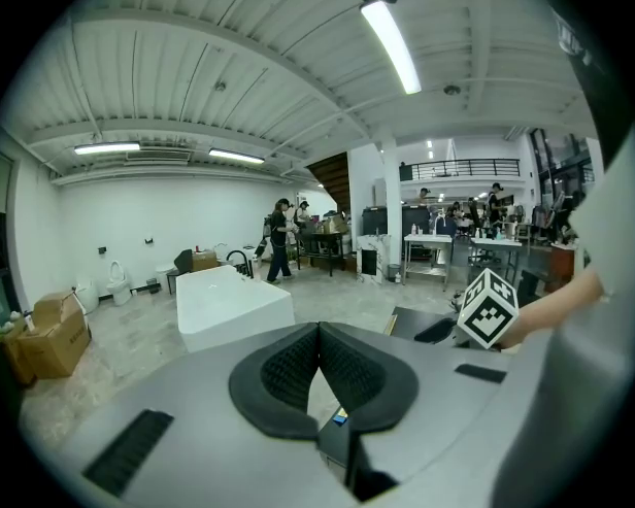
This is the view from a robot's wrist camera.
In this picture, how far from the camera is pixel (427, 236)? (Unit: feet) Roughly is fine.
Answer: Approximately 7 ft.
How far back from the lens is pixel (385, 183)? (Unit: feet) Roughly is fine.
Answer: Approximately 12 ft.
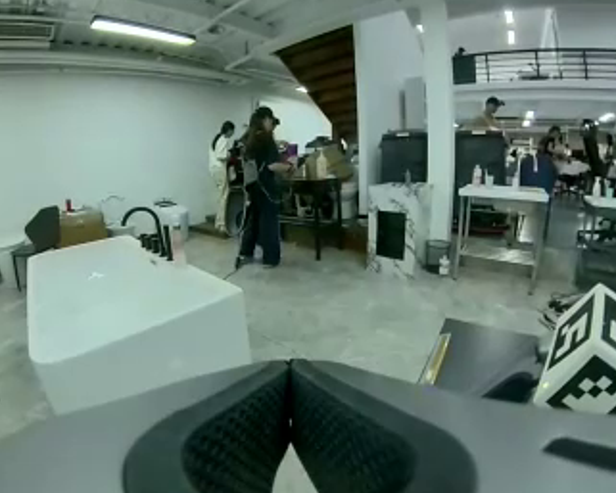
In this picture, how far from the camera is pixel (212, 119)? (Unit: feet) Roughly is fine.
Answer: Approximately 14 ft.
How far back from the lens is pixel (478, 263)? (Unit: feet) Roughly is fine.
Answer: Approximately 9 ft.
